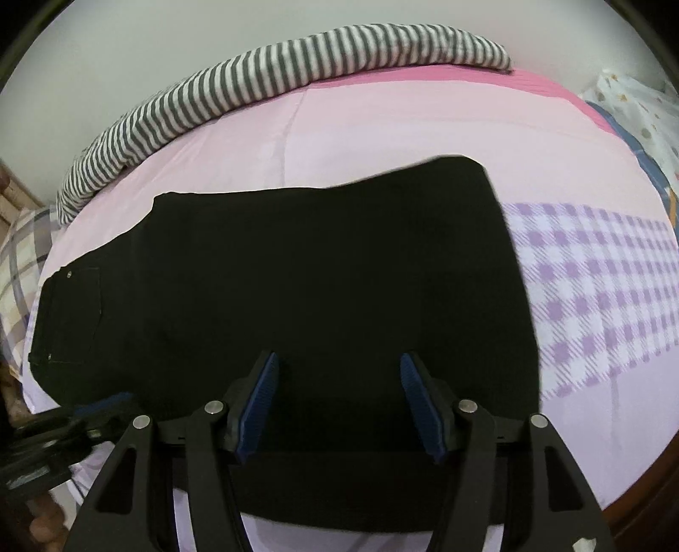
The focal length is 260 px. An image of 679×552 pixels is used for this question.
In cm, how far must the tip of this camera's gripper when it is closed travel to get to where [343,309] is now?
2.6

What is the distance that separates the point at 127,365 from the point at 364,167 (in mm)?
242

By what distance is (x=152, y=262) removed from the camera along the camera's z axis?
0.17 meters

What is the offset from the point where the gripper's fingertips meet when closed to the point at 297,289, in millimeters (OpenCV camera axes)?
(-23, -36, 13)

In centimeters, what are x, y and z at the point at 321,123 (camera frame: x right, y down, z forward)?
(-1.7, -17.5, 23.7)

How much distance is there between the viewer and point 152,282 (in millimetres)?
167

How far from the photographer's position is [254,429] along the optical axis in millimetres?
75

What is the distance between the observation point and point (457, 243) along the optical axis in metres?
0.14

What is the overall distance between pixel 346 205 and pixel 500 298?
107 millimetres

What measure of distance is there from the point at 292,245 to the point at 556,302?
170 millimetres

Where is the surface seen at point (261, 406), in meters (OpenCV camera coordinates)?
(-0.029, 0.044, 0.088)

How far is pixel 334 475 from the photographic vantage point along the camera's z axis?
9.8cm

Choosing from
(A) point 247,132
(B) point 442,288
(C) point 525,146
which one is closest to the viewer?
(B) point 442,288

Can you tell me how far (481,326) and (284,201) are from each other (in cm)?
14.6

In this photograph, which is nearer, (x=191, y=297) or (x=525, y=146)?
(x=191, y=297)

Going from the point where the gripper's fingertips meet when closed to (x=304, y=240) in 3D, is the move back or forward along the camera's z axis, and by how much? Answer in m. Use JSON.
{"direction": "forward", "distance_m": 0.025}

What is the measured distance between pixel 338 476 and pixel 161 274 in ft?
0.59

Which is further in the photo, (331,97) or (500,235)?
(331,97)

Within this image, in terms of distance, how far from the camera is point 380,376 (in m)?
0.12

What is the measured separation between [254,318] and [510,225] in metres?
0.17

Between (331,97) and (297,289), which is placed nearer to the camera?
(297,289)

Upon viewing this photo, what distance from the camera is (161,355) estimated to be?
0.14 m

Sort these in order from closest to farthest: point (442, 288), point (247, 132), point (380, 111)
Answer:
point (442, 288), point (380, 111), point (247, 132)

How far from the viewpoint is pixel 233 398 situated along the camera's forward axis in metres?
0.08

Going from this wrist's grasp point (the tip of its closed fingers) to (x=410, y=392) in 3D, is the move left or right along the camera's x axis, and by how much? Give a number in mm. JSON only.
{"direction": "right", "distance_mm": 29}

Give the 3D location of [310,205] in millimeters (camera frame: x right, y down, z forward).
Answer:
(-18, -55, 165)

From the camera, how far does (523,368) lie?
0.338 feet
